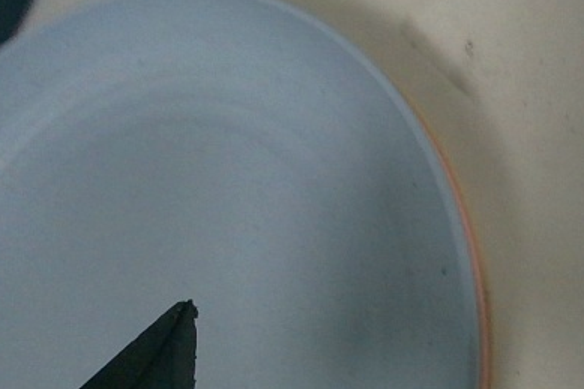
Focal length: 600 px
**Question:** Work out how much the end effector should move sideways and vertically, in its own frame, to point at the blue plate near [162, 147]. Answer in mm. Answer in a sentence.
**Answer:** The alignment correction needed for the blue plate near [162, 147] in the gripper's own frame is 85 millimetres to the left and 36 millimetres down.

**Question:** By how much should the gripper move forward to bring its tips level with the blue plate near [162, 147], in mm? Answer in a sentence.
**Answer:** Measured along the approach axis, the fingertips are short of the blue plate near [162, 147] by 124 millimetres.

